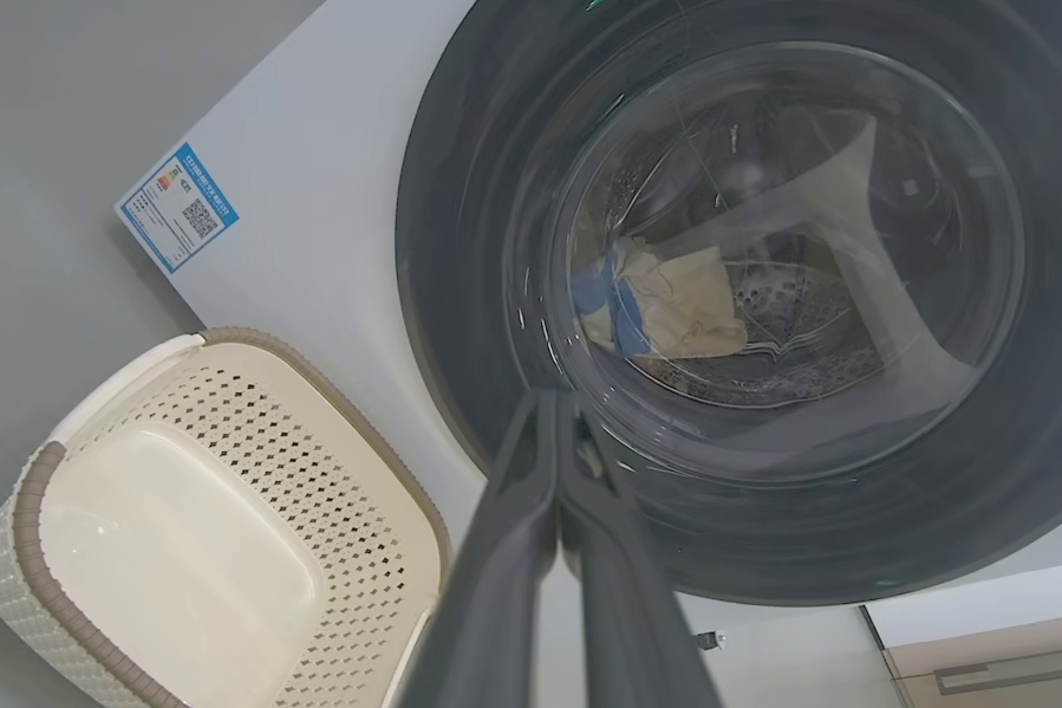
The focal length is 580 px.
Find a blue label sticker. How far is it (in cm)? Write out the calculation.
Location: (177, 206)
Endpoints: (150, 176), (207, 244)
Apparent size = √((207 − 150)² + (244 − 176)²) = 89 px
Actual size ≈ 5.6 cm
Depth = focal length × actual size / apparent size = 580 × 5.6 / 89 = 36.5 cm
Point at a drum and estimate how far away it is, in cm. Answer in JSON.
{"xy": [794, 316], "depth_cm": 35.4}
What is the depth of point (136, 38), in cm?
49.3
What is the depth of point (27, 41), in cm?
41.2
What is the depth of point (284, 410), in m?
0.403
